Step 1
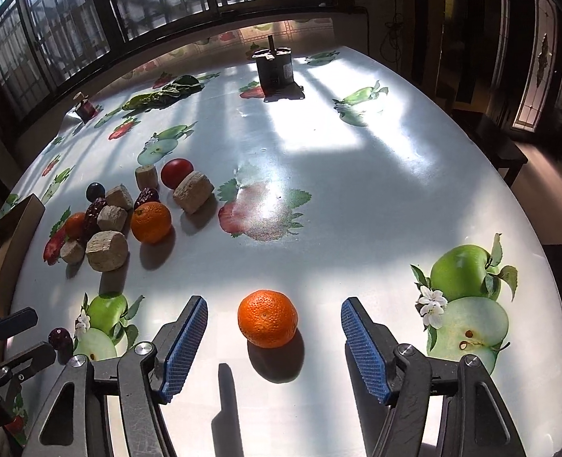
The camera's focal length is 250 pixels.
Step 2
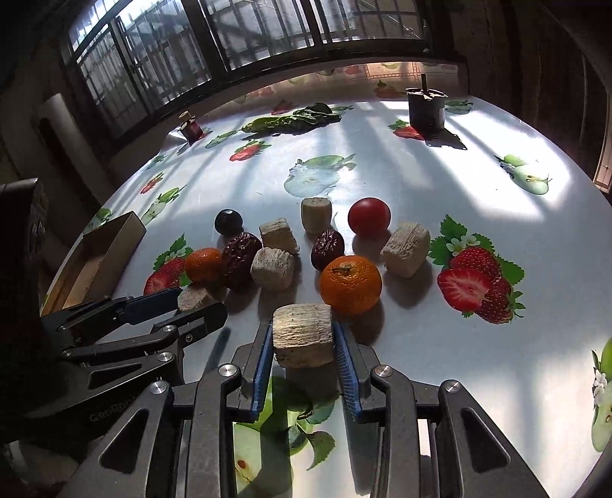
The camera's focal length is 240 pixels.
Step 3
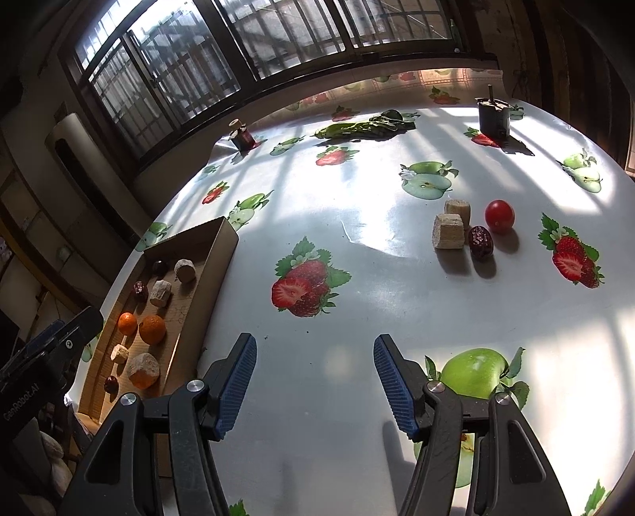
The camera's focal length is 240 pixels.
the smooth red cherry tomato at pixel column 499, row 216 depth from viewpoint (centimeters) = 15.9
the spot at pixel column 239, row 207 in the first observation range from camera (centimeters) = 19.4
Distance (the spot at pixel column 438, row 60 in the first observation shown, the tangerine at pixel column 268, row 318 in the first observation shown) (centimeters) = 127.7
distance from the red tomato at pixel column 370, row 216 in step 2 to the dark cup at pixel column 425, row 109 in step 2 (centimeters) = 24.3
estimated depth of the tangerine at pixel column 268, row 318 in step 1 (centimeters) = 11.1
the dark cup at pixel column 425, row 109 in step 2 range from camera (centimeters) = 24.4
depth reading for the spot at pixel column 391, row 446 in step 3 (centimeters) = 11.4
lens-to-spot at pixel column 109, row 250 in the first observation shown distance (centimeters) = 15.6
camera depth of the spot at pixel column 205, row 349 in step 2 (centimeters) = 14.5
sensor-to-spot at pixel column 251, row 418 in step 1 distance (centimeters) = 10.2
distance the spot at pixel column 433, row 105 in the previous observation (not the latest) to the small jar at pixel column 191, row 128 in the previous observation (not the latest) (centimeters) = 62.5
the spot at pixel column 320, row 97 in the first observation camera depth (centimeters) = 30.3
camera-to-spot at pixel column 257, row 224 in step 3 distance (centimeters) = 31.5
